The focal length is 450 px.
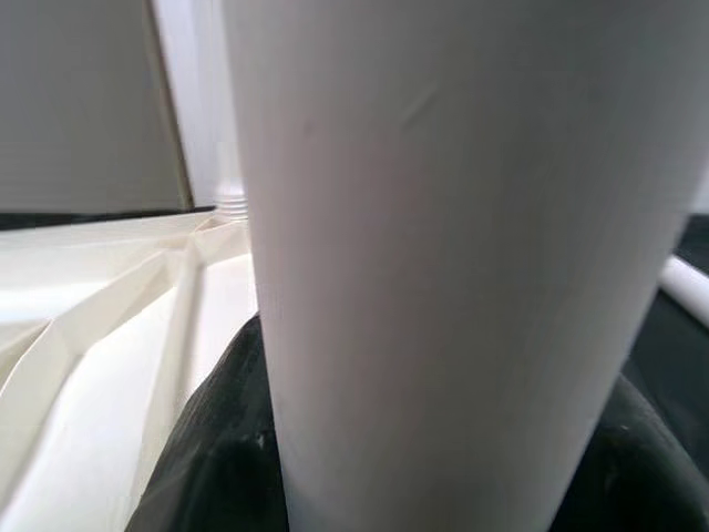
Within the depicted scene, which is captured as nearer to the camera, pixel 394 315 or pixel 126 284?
pixel 394 315

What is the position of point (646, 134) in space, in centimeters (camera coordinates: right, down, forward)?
(2.9, -1.2, 4.4)

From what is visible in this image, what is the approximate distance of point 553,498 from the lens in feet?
0.20

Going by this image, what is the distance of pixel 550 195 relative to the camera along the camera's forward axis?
1.76 inches

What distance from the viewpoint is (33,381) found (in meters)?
0.24

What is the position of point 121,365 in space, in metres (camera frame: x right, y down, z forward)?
(-0.136, 0.061, 0.258)

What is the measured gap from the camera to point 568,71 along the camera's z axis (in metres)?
0.04

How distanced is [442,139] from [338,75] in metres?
0.01

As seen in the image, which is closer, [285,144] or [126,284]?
[285,144]

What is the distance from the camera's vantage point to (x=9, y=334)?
286 millimetres

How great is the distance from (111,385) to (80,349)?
0.155ft

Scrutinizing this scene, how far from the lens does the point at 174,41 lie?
426 millimetres

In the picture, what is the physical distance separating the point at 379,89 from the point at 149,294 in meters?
0.34

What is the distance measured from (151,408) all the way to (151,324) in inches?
3.55

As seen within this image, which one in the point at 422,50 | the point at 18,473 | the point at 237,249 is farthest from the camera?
the point at 237,249

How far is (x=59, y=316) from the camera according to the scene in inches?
12.05

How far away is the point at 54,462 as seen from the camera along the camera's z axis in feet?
0.63

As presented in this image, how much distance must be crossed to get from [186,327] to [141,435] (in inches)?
3.20

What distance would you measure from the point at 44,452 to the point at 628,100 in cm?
24.8

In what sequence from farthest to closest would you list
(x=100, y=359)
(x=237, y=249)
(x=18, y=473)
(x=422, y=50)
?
(x=237, y=249)
(x=100, y=359)
(x=18, y=473)
(x=422, y=50)

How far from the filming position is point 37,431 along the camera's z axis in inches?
8.27

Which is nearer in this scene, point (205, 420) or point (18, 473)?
point (205, 420)

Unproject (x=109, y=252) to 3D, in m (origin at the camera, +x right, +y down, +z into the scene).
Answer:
(-0.206, -0.007, 0.373)
